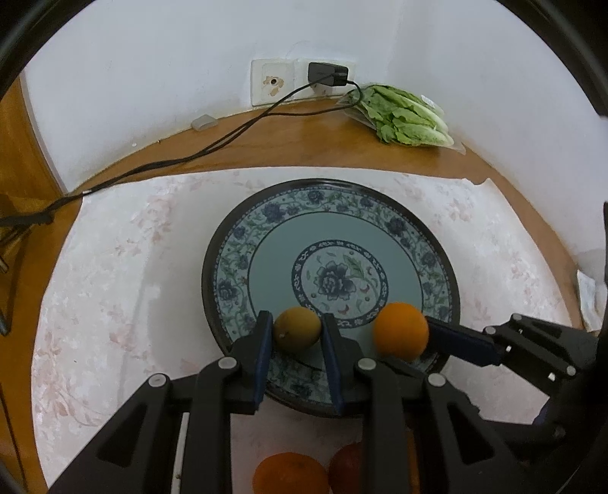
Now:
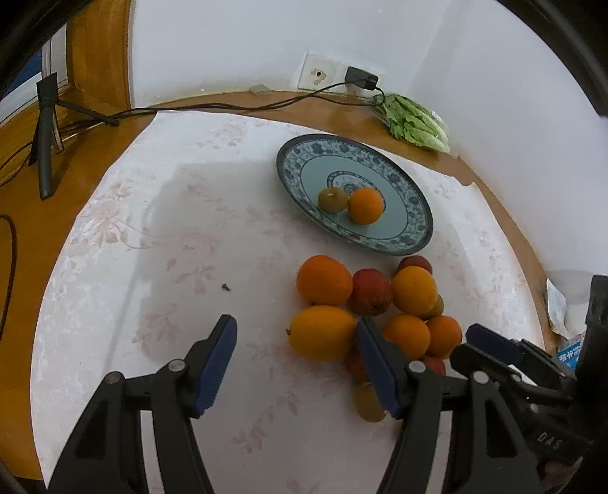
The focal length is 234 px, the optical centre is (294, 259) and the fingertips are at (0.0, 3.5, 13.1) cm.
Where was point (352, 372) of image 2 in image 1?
out of view
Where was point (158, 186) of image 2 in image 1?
[81, 335]
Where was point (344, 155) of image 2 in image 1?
[318, 208]
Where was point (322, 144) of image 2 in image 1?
[280, 201]
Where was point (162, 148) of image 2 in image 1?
[81, 265]
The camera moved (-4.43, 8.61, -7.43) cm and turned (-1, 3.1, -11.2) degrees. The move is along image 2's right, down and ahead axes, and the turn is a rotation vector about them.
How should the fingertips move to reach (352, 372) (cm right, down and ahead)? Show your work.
In image 1: out of view, so can't triangulate
Estimated depth ≈ 12.6 cm
Right of the camera ≈ 3.5 cm
Down from the camera ≈ 6.9 cm
Offset = (right, down, depth) - fingertips = (3.5, 6.9, 12.6) - (0.0, 3.5, 13.1) = (3.5, 3.4, -0.5) cm
Between the fingers? no
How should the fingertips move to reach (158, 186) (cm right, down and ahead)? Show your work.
In image 1: (81, 335)
Lens distortion: too large to triangulate
Estimated depth ≈ 17.3 cm
Right of the camera ≈ -12.0 cm
Down from the camera ≈ -6.5 cm
Offset = (right, down, depth) - fingertips = (-12.0, -6.5, 17.3) - (0.0, 3.5, 13.1) = (-12.0, -10.0, 4.2) cm
Between the fingers? no
